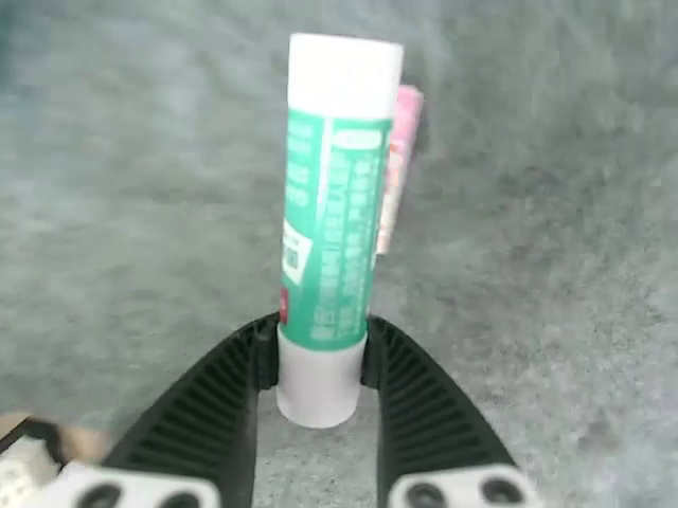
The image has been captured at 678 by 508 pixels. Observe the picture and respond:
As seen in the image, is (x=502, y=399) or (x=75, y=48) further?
(x=502, y=399)

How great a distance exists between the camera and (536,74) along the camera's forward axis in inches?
6.93

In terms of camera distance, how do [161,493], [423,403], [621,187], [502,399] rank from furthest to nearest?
[502,399] > [621,187] > [423,403] > [161,493]

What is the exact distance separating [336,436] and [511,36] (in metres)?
0.189

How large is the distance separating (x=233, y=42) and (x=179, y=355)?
0.131 m

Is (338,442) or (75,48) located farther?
(338,442)

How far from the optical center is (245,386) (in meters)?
0.104

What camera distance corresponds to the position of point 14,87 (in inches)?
6.62

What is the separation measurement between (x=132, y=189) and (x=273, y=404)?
114mm

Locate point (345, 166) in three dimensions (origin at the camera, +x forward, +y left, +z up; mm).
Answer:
(95, 1, 18)

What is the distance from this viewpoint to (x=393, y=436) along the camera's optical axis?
0.299 feet

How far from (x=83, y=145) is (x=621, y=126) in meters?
0.204

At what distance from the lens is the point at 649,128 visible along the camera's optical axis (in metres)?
0.186

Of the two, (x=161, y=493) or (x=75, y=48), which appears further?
(x=75, y=48)

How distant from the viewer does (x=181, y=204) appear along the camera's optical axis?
7.39 inches

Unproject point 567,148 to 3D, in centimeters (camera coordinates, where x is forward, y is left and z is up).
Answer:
(18.7, -8.5, 4.1)

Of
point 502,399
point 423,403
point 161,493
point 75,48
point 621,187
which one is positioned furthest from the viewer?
point 502,399

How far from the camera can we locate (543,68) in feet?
0.575

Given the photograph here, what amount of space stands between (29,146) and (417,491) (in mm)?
180

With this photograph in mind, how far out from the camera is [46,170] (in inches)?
7.08

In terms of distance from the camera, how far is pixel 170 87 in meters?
0.171

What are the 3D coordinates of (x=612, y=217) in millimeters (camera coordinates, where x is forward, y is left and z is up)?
(200, -110, 15)

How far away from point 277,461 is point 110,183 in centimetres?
15.1
